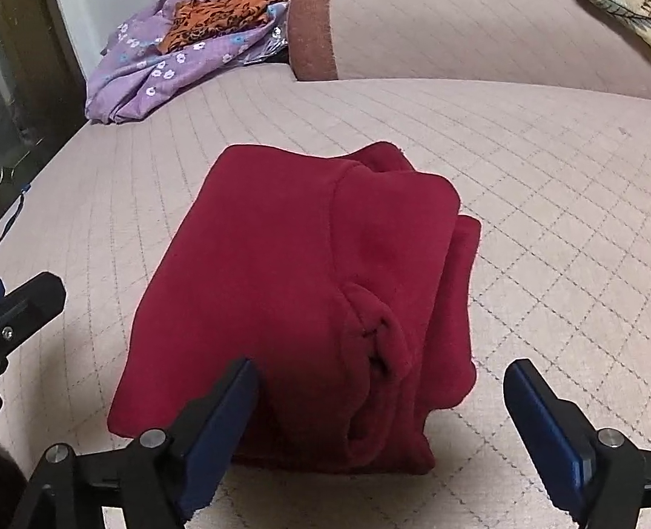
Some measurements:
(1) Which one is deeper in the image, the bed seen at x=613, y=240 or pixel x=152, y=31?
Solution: pixel x=152, y=31
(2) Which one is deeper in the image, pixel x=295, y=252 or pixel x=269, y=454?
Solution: pixel x=295, y=252
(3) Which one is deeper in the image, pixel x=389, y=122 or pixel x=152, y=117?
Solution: pixel x=152, y=117
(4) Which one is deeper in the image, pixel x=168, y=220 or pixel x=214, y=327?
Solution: pixel x=168, y=220
